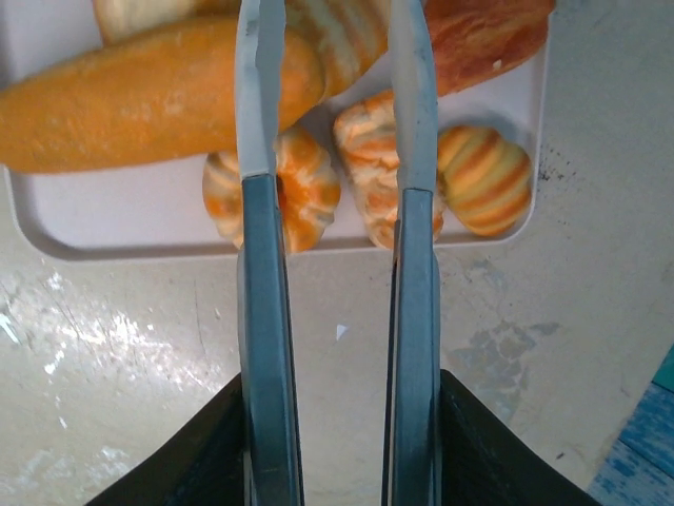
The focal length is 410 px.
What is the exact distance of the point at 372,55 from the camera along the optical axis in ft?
0.894

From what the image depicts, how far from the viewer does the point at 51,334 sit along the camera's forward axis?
292mm

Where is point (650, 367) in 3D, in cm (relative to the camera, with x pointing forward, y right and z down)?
(42.9, 32.9, 12.3)

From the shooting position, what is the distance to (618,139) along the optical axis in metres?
0.364

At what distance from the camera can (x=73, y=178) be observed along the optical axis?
273 millimetres

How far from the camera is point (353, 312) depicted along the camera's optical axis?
341 millimetres

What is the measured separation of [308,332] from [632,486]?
1.411 feet

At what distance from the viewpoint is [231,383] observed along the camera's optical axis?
8.4 cm

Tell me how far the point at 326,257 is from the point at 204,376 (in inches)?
5.28

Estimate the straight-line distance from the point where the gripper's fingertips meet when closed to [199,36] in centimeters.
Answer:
17.2

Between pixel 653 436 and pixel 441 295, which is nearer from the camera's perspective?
pixel 441 295

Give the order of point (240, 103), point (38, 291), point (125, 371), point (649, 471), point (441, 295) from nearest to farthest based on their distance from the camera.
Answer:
point (240, 103)
point (38, 291)
point (125, 371)
point (441, 295)
point (649, 471)

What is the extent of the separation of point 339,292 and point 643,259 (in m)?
0.305

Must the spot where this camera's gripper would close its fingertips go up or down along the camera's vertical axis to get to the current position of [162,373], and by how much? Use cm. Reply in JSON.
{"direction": "down", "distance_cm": 6.2}

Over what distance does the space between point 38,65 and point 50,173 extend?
0.072 m

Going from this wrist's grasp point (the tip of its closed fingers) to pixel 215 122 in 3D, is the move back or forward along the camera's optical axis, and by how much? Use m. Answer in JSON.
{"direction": "forward", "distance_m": 0.109}

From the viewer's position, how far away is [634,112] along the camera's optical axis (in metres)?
0.362

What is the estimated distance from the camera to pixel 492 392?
1.279ft

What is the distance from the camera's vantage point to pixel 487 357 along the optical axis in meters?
0.380

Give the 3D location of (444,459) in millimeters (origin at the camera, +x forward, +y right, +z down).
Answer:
(81, 21, 41)

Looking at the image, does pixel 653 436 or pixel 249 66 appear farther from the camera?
pixel 653 436

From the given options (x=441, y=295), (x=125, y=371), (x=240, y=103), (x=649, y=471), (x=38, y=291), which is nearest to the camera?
(x=240, y=103)

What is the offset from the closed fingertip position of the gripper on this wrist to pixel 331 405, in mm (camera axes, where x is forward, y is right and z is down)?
(258, -7, 100)

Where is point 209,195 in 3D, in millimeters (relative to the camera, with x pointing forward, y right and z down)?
(250, -78, -33)

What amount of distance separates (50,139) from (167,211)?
0.085m

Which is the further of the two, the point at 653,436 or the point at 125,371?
the point at 653,436

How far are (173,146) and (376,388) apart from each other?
0.841ft
